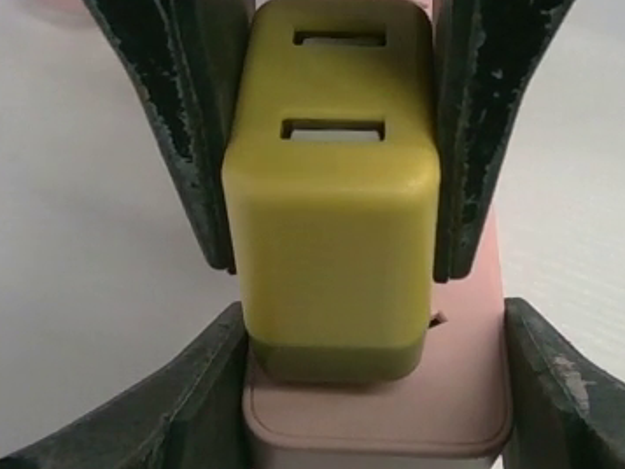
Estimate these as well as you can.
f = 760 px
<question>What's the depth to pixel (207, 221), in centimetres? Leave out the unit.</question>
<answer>10.1</answer>
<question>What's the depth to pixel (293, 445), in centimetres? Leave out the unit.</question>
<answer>11.5</answer>
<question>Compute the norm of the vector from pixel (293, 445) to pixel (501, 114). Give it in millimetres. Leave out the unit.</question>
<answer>60</answer>
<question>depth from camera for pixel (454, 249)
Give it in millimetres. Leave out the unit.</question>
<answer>103</answer>
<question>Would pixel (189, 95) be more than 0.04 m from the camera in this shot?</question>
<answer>Yes.</answer>
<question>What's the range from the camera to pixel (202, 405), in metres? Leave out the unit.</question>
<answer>0.096</answer>
